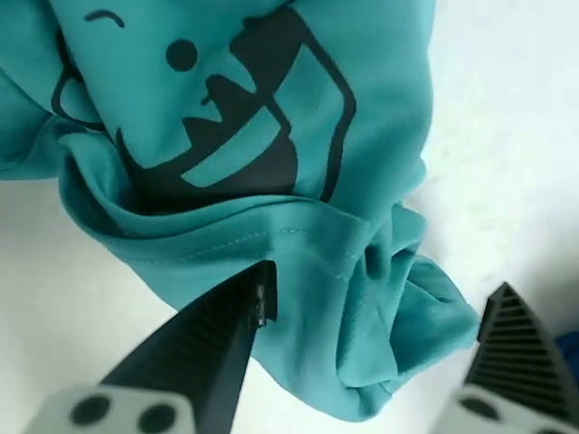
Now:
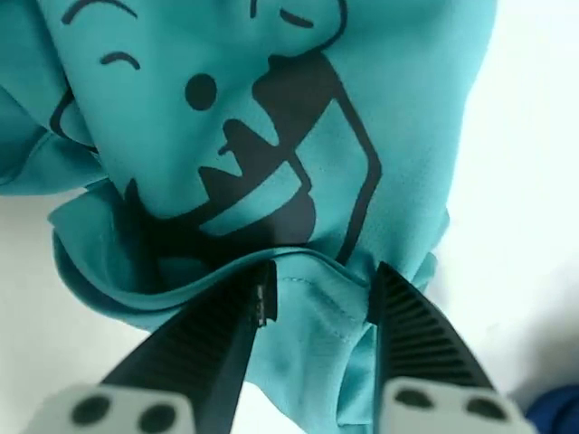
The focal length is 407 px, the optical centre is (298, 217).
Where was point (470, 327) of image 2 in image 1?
[467, 281]
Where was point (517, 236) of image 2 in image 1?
[500, 185]
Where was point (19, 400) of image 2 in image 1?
[37, 390]
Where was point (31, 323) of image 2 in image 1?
[44, 310]
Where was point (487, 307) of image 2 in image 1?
[480, 259]
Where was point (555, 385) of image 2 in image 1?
[559, 334]
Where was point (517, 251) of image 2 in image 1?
[503, 200]
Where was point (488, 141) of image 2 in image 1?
[462, 94]
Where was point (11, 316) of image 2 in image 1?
[25, 305]
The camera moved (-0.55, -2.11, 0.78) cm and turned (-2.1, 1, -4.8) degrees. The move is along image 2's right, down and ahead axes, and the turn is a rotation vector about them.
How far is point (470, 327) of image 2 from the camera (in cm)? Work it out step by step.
Same point in image 1: (467, 281)
Lens distortion: small
With the camera's turn undone = (467, 281) rotated by (2.1, -1, 4.8) degrees = (453, 279)
Parallax in y = 279 - 327 = -48 px
Pixels from centre = 279 - 217 = 62 px
Depth = (focal length × move down - pixels from centre × move ahead) / parallax = (407 × (-2.11) - 62 × 0.78) / (-48) = (-858.77 - 48.36) / (-48) = -907.13 / (-48) = 18.9 cm
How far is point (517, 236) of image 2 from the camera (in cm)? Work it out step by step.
Same point in image 1: (500, 185)
Lens distortion: small
With the camera's turn undone = (500, 185) rotated by (2.1, -1, 4.8) degrees = (494, 187)
Parallax in y = 187 - 236 = -49 px
Pixels from centre = 187 - 217 = -30 px
Depth = (focal length × move down - pixels from centre × move ahead) / parallax = (407 × (-2.11) - (-30) × 0.78) / (-49) = (-858.77 - (-23.4)) / (-49) = -835.37 / (-49) = 17.0 cm
